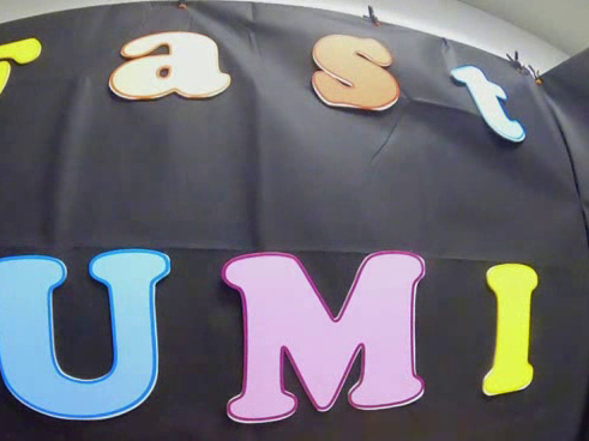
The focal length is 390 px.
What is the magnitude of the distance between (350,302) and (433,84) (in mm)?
614

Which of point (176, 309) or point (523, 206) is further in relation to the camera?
point (523, 206)

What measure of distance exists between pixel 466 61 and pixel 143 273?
3.235 feet

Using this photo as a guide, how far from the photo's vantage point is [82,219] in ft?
1.851

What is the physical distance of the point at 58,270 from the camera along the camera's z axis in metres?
0.525

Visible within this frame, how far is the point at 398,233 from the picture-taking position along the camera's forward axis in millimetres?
687

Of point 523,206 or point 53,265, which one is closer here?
point 53,265

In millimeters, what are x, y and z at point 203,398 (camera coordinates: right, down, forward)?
(-139, 314, 537)

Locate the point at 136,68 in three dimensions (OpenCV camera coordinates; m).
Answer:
(-0.292, -0.361, 0.678)

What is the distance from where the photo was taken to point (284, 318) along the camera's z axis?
587 millimetres

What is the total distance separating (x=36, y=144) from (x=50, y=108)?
9.0 centimetres

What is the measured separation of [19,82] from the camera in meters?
0.606

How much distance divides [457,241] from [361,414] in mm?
404

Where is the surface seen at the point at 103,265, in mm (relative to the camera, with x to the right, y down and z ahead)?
(-293, 70, 547)

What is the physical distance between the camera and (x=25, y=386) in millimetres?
460

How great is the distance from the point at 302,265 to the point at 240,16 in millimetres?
647

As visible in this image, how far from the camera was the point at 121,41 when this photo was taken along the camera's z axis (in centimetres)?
69.2

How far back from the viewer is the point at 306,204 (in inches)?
26.06

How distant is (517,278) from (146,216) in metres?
0.732

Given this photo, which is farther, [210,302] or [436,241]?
[436,241]

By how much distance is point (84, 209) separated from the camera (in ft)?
1.870
